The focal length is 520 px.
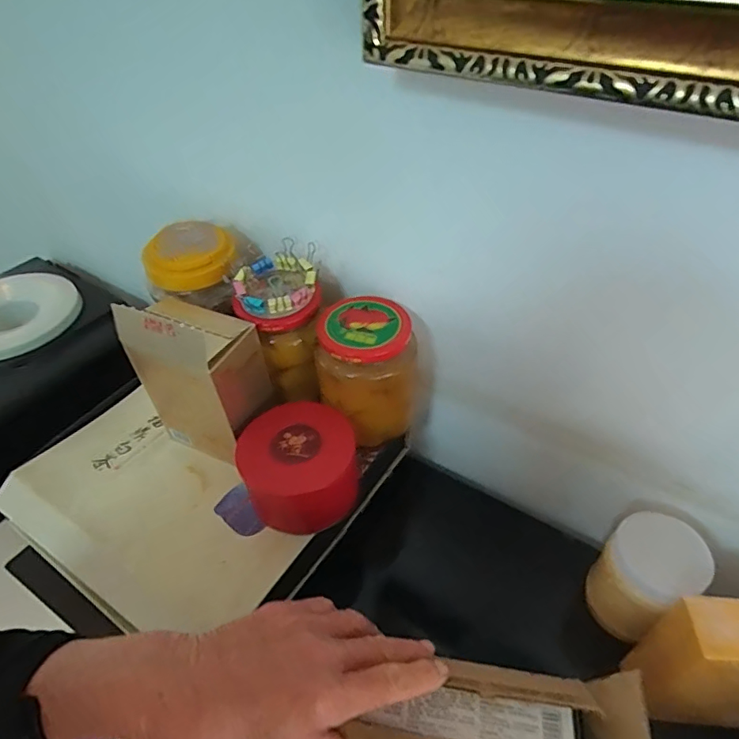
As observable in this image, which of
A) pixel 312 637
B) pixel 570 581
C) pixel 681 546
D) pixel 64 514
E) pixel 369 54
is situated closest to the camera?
pixel 312 637

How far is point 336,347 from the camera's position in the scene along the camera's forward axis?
44.4 centimetres

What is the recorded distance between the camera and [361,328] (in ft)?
1.502

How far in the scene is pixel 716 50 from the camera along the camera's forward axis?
0.795ft

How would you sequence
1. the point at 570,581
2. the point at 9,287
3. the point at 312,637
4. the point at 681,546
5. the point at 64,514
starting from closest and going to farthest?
1. the point at 312,637
2. the point at 681,546
3. the point at 64,514
4. the point at 570,581
5. the point at 9,287

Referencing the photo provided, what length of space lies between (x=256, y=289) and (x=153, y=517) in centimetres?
23.1

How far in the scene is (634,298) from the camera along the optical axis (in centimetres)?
45.0

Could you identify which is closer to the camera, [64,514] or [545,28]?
[545,28]

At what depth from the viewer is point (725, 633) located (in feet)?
1.083

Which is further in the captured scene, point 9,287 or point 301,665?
point 9,287

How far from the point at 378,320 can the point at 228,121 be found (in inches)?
8.39

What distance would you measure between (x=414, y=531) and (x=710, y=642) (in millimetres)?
406

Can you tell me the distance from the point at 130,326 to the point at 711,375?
0.477 m

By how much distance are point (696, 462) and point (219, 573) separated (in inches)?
16.29

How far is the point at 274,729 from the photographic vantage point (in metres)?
0.257

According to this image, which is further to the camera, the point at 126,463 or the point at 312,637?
the point at 126,463

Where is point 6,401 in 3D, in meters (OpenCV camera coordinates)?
(-0.462, 0.041, 0.667)

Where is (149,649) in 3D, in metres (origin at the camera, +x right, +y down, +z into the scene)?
(-0.113, 0.145, 0.270)

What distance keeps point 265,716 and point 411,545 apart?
45.7 cm

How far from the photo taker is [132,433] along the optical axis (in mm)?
551

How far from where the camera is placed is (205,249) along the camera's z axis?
0.495m

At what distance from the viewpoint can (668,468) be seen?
453 mm

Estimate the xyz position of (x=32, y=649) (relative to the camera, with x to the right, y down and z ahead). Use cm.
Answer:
(-18.2, 15.1, 28.3)
